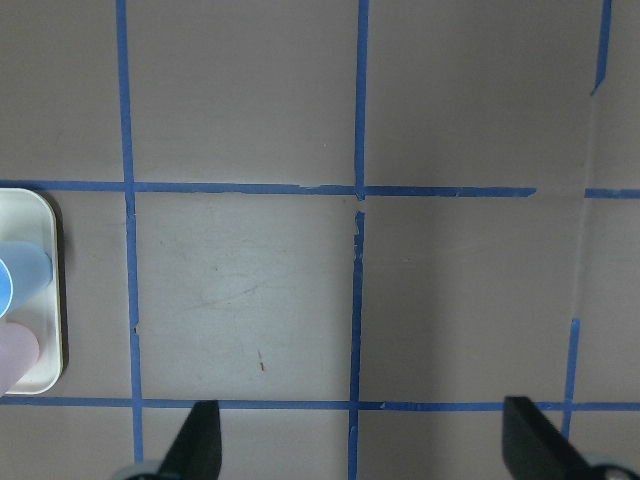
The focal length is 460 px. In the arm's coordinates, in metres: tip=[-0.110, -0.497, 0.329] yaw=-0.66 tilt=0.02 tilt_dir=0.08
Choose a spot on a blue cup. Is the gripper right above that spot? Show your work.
Blue cup: at (20, 281)
Where the gripper would land: (331, 265)
Offset right in the image ≈ -0.291 m
Offset up in the image ≈ 0.001 m
Image right, in the arm's axes = (cos(yaw), sin(yaw)) = (cos(-0.66), sin(-0.66)) = (0.790, -0.613)
Image up, in the arm's axes = (-sin(yaw), cos(yaw)) = (0.613, 0.790)
Move = offset right × image right + offset up × image up = -0.291 × (0.790, -0.613) + 0.001 × (0.613, 0.790) = (-0.229, 0.179) m
New position = tip + move = (-0.110, -0.497) + (-0.229, 0.179) = (-0.339, -0.318) m
Length of the move = √((-0.229)² + 0.179²) = 0.291 m
Lined up (within 0.02 m)? 0.291 ≥ 0.02, so no
